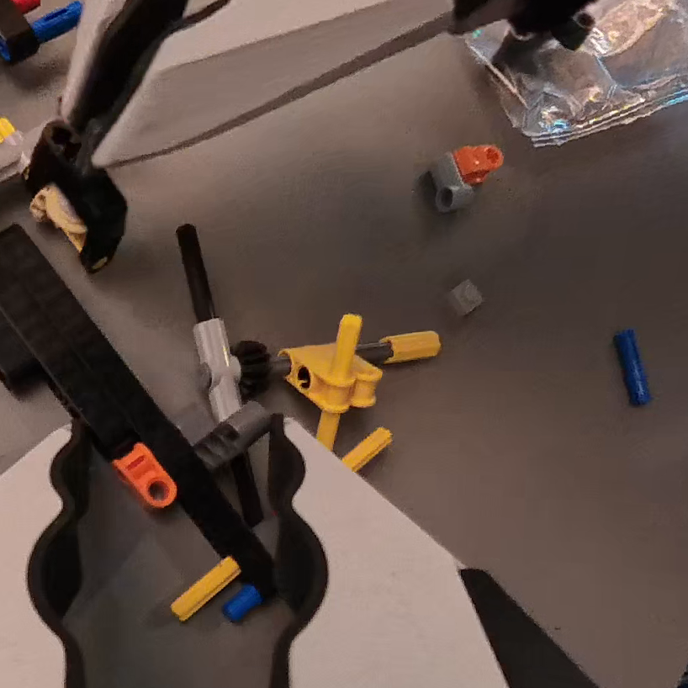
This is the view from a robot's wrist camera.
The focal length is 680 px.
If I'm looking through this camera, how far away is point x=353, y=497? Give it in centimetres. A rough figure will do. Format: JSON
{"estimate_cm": 11}

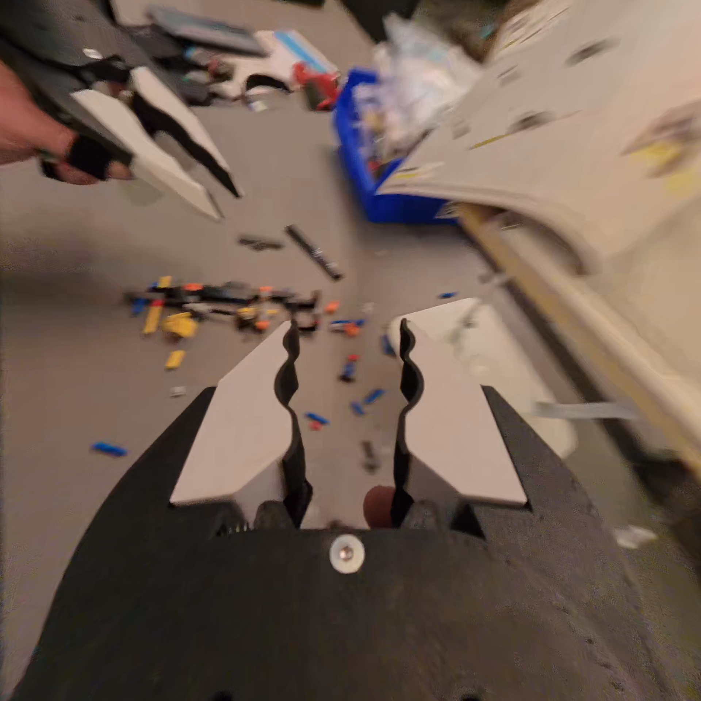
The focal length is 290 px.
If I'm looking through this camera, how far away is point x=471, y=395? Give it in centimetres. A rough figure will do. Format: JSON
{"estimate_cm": 9}

